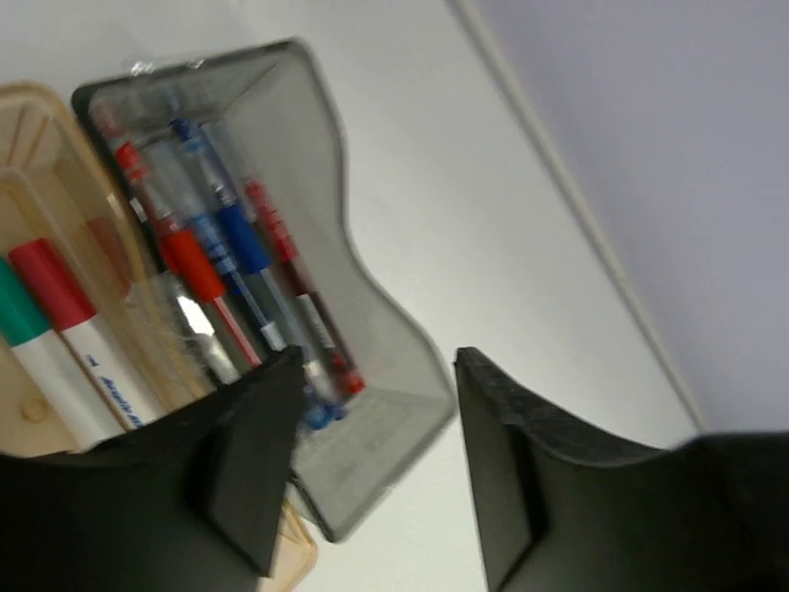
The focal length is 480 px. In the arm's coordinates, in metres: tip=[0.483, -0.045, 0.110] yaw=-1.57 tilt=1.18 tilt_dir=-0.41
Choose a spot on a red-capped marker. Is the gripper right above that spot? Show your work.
Red-capped marker: at (78, 315)
Going straight down, the gripper lands at: (249, 358)
Gap right in the image ≈ -0.068 m
Gap up in the image ≈ 0.014 m
Image right, in the arm's axes = (cos(yaw), sin(yaw)) = (cos(-1.57), sin(-1.57)) = (0.001, -1.000)
Image up, in the arm's axes = (-sin(yaw), cos(yaw)) = (1.000, 0.001)
Move = gap right × image right + gap up × image up = -0.068 × (0.001, -1.000) + 0.014 × (1.000, 0.001) = (0.014, 0.068) m
Goal = tip + move = (0.483, -0.045) + (0.014, 0.068) = (0.497, 0.023) m
Distance to move = √(0.014² + 0.068²) = 0.069 m
Lined up (within 0.02 m)? 0.069 ≥ 0.02, so no
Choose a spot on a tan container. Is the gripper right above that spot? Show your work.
Tan container: at (43, 162)
Going straight down, the gripper lands at: (249, 358)
Gap right in the image ≈ -0.083 m
Gap up in the image ≈ 0.056 m
Image right, in the arm's axes = (cos(yaw), sin(yaw)) = (cos(-1.57), sin(-1.57)) = (0.001, -1.000)
Image up, in the arm's axes = (-sin(yaw), cos(yaw)) = (1.000, 0.001)
Move = gap right × image right + gap up × image up = -0.083 × (0.001, -1.000) + 0.056 × (1.000, 0.001) = (0.056, 0.083) m
Goal = tip + move = (0.483, -0.045) + (0.056, 0.083) = (0.539, 0.038) m
Distance to move = √(0.056² + 0.083²) = 0.100 m
Lined up (within 0.02 m)? 0.100 ≥ 0.02, so no
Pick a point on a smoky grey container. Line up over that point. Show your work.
Smoky grey container: at (371, 284)
Going straight down, the gripper lands at: (249, 358)
Gap right in the image ≈ 0.031 m
Gap up in the image ≈ 0.030 m
Image right, in the arm's axes = (cos(yaw), sin(yaw)) = (cos(-1.57), sin(-1.57)) = (0.001, -1.000)
Image up, in the arm's axes = (-sin(yaw), cos(yaw)) = (1.000, 0.001)
Move = gap right × image right + gap up × image up = 0.031 × (0.001, -1.000) + 0.030 × (1.000, 0.001) = (0.030, -0.031) m
Goal = tip + move = (0.483, -0.045) + (0.030, -0.031) = (0.513, -0.076) m
Distance to move = √(0.030² + (-0.031)²) = 0.043 m
Lined up before the move (within 0.02 m)? 0.043 ≥ 0.02, so no
